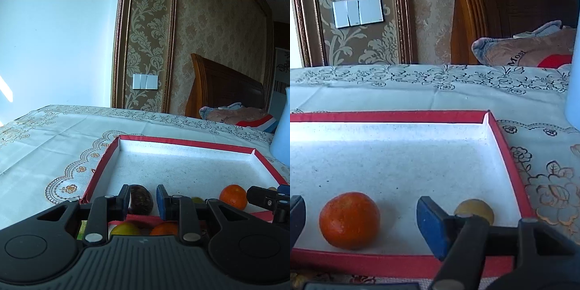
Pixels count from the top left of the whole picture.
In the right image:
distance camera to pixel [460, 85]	50.6 cm
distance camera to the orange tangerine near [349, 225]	19.1 cm
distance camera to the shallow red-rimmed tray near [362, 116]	33.1 cm
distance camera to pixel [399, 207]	24.7 cm
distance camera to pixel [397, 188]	26.8 cm
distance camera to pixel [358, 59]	98.4 cm
